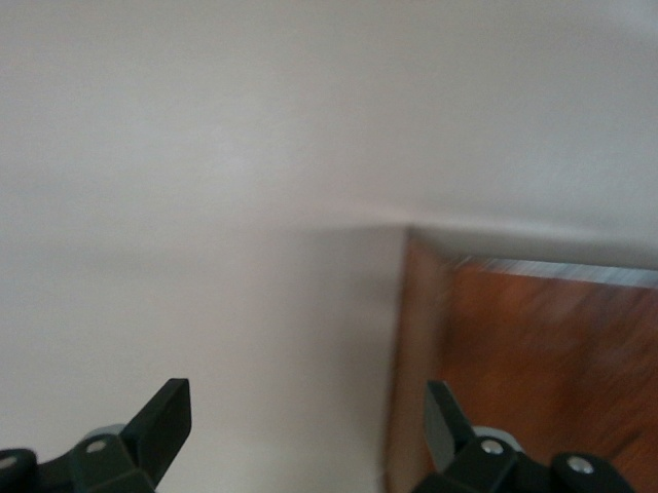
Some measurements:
pixel 258,298 depth (from camera) ... 51 centimeters
real distance pixel 82,201 to pixel 245,186 ... 21 centimeters
direct distance pixel 258,298–pixel 289,106 ... 24 centimeters
est. distance pixel 334,15 to pixel 625,331 ... 42 centimeters
pixel 334,15 z distance from camera ... 45 centimeters
estimated depth of pixel 82,201 ... 50 centimeters
pixel 289,106 depth from viewpoint ... 47 centimeters
camera depth of pixel 245,186 ... 49 centimeters
